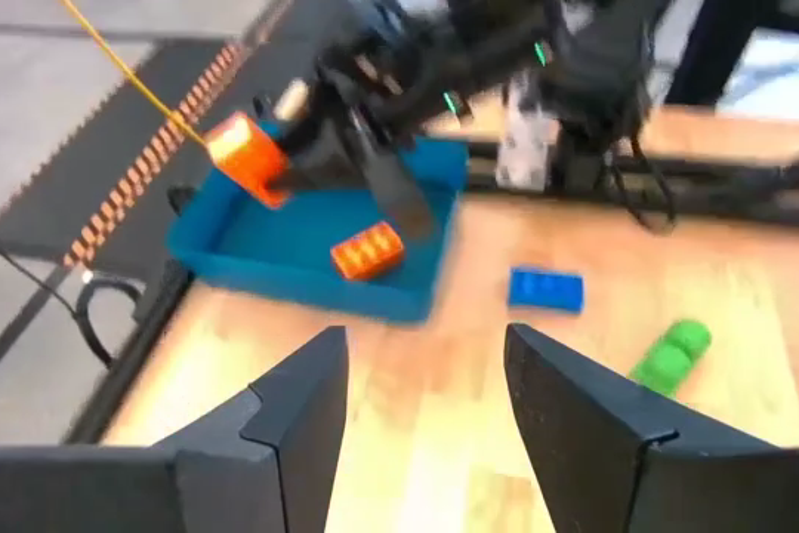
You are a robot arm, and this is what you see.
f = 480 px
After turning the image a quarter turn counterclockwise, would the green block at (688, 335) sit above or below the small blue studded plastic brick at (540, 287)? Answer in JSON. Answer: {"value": "above"}
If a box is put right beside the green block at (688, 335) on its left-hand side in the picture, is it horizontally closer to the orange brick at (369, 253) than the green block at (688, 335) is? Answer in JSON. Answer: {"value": "yes"}
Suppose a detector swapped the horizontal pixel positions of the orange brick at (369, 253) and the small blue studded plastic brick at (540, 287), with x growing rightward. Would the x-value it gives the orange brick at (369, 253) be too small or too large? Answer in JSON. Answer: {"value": "too large"}
